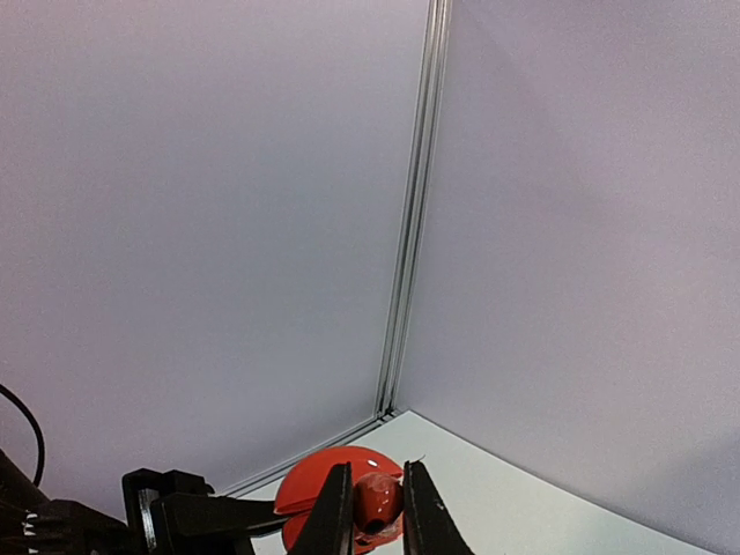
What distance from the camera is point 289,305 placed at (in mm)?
615

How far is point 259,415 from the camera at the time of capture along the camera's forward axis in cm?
62.1

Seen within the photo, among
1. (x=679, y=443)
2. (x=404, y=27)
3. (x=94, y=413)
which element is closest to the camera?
(x=94, y=413)

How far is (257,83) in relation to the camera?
1.528ft

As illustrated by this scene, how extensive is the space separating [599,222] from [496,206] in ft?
0.607

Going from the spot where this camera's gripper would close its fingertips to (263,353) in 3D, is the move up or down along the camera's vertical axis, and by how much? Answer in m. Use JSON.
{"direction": "down", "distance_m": 0.068}

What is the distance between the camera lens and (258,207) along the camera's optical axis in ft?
1.728

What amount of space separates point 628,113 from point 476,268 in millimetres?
378

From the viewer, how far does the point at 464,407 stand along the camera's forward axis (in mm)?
748

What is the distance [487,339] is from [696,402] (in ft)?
1.294

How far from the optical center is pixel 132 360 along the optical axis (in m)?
0.435

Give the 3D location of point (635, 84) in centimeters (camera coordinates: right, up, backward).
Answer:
(39.6, 28.8, -45.3)

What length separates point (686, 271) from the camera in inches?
17.69

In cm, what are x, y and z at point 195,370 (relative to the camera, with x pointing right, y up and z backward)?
(-24.9, -13.3, -51.1)

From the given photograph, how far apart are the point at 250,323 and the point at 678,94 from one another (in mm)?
726

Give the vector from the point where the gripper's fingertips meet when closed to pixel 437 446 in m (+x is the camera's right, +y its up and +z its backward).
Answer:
(0.128, -0.282, -0.627)

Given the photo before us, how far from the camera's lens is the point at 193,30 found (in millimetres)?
376

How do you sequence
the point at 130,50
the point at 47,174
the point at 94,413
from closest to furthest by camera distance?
the point at 47,174, the point at 130,50, the point at 94,413

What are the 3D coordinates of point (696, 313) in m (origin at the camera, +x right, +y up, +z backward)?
(0.478, -0.055, -0.442)

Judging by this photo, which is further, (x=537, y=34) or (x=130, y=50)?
(x=537, y=34)

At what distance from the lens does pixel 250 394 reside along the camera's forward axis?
0.598 metres

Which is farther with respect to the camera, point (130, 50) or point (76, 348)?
point (76, 348)

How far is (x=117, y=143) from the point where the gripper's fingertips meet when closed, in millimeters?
436

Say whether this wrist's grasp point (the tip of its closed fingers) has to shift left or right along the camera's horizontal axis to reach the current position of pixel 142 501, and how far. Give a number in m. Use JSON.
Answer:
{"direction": "left", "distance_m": 0.106}

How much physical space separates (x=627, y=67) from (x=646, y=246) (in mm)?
277

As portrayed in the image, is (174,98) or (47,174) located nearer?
(47,174)

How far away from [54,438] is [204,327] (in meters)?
0.265
